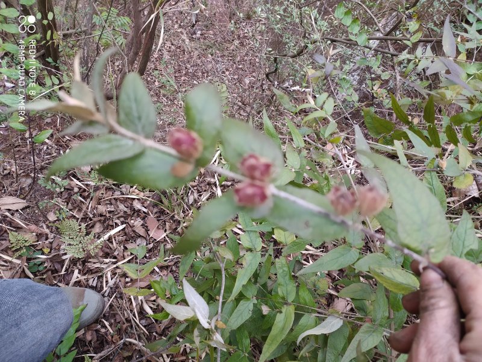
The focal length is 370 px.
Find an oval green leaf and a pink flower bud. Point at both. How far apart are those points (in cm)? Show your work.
Oval green leaf: pixel (96, 152), depth ~ 21.6 cm
Pink flower bud: pixel (185, 143), depth ~ 21.6 cm
Gap in the image plane ~ 5.2 cm
Depth gap = 21.6 - 21.6 = 0.0 cm
Total distance = sqrt(gap in the image plane**2 + depth gap**2) = sqrt(5.2**2 + 0.0**2) = 5.2 cm
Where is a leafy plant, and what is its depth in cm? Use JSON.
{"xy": [77, 239], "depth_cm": 86.2}
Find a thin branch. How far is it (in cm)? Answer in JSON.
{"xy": [287, 196], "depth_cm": 22.0}
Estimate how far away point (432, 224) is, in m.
0.25
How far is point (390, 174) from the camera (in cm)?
24.6
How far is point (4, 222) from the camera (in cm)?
89.9
